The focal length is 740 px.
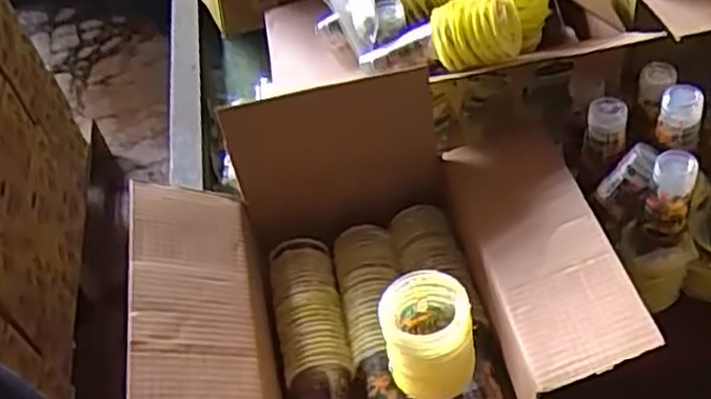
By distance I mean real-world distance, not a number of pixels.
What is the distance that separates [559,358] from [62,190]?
52.78 inches

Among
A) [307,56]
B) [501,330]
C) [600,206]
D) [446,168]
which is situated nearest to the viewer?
[501,330]

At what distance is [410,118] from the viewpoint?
83.0 centimetres

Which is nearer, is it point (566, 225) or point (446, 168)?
point (566, 225)

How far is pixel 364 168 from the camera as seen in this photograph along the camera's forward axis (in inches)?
34.59

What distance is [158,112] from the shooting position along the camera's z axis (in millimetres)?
2201

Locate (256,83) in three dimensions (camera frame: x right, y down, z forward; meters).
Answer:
(-0.147, -0.174, 1.152)

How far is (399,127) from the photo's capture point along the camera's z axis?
2.756 ft

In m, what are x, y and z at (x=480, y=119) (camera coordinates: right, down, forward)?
(0.165, -0.104, 0.968)

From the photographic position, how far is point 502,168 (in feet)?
2.706

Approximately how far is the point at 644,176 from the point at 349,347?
1.152 ft

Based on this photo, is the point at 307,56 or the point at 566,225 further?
the point at 307,56

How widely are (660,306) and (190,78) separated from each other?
73.5 cm

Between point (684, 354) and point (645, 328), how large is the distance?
0.679 ft

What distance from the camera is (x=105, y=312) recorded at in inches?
70.75

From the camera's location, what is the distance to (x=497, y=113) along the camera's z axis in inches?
37.57

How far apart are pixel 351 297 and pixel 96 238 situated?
1.207 m

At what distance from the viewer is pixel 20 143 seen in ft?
5.169

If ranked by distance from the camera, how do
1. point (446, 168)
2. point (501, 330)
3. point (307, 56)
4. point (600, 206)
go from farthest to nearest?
point (307, 56) > point (446, 168) > point (600, 206) > point (501, 330)

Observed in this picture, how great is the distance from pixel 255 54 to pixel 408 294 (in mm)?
669

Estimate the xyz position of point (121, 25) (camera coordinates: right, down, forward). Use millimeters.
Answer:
(-802, -596, 2686)

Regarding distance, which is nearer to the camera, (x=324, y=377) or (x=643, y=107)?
(x=324, y=377)

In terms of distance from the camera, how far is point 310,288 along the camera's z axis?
0.816 meters
